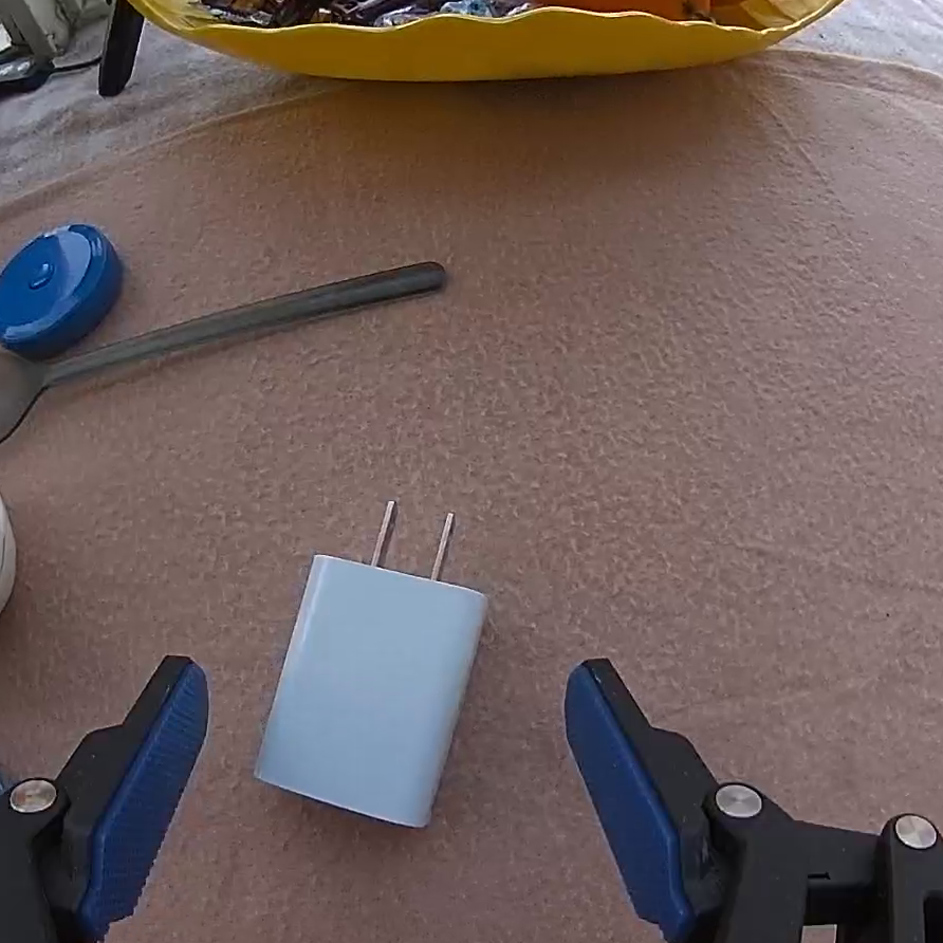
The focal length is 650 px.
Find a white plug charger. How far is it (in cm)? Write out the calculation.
Location: (381, 609)
Edge pixels: (293, 632), (466, 681)
Span in pixels = sqrt((466 - 293)**2 + (681 - 632)**2) = 180 px
Actual span ~ 3.4 cm
Depth = focal length * actual span / span in pixels = 650 * 3.4 / 180 = 12.3 cm
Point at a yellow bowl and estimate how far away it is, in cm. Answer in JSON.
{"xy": [485, 37], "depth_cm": 14.9}
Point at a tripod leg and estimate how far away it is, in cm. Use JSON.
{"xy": [121, 45], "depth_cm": 23.2}
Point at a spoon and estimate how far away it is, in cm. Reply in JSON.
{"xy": [190, 334], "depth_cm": 17.7}
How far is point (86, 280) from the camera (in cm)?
18.2
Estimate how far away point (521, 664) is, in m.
0.136
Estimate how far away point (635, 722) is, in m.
0.088
